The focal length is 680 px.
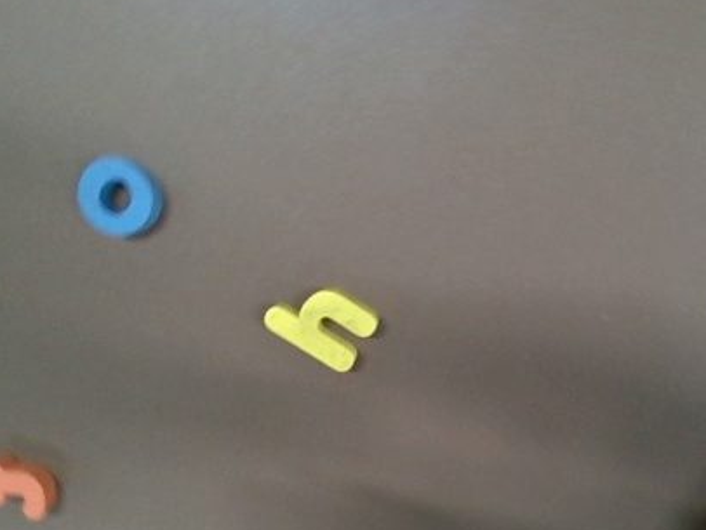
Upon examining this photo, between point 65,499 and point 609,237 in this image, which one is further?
point 65,499

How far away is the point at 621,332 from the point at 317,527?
0.430 feet

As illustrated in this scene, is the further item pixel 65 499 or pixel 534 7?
pixel 65 499

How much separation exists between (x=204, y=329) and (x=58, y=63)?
9.9 cm

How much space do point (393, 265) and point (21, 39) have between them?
141 millimetres

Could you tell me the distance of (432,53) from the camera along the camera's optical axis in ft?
0.72

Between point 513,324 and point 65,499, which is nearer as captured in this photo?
point 513,324

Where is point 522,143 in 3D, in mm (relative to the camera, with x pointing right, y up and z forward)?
(55, 39, 217)

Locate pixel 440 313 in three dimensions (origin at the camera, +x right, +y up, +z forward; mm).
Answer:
(30, -17, 228)

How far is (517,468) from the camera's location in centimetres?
23.1

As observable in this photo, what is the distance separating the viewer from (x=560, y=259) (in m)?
0.22

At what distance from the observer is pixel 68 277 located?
247mm

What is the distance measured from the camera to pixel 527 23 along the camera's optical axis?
213 millimetres

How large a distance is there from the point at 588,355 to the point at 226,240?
0.13 m

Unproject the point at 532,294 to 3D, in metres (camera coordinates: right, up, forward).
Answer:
(0.061, -0.010, 0.223)

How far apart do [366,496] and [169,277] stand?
10.4cm

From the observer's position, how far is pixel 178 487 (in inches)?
9.90

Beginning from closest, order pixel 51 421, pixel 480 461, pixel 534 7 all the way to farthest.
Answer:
pixel 534 7, pixel 480 461, pixel 51 421

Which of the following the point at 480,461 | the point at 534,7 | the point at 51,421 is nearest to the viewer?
the point at 534,7

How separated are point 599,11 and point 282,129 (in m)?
0.11

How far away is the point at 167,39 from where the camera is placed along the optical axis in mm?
231

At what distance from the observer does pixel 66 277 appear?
0.810ft

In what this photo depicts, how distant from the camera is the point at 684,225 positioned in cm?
21.2
